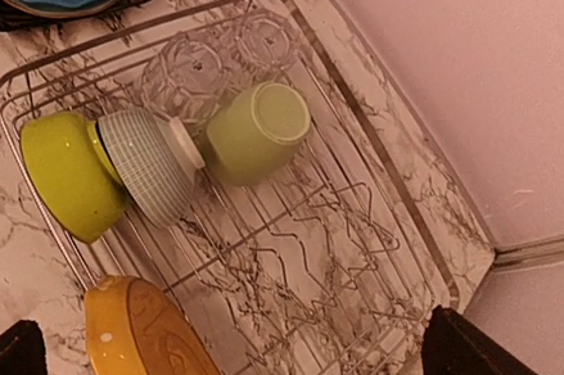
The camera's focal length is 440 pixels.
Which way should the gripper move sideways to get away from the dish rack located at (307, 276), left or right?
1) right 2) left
2) left
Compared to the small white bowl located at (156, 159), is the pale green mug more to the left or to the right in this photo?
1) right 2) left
1) right
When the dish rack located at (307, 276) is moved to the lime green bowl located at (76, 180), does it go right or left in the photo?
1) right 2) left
2) left
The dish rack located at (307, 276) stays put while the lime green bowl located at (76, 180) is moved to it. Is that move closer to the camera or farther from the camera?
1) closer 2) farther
2) farther
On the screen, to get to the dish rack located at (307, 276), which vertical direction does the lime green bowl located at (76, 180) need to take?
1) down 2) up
1) down
